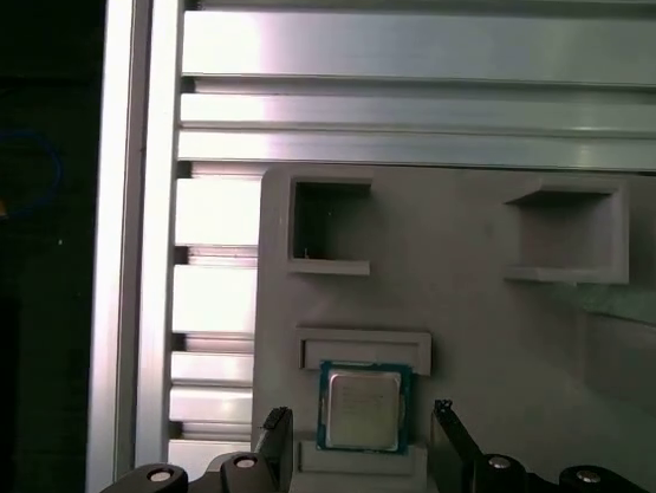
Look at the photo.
Prompt: checking depth order, pixel (156, 24) or pixel (375, 432) nearer the camera?
Response: Pixel (375, 432).

Prompt: checking depth order, pixel (482, 475) or pixel (162, 293) nearer the camera?
Response: Pixel (482, 475).

Prompt: checking depth order, pixel (624, 492) or pixel (615, 375) nearer the camera?
Response: Pixel (624, 492).

Prompt: What's the depth to pixel (335, 443)? Round it.
Response: 19 centimetres.

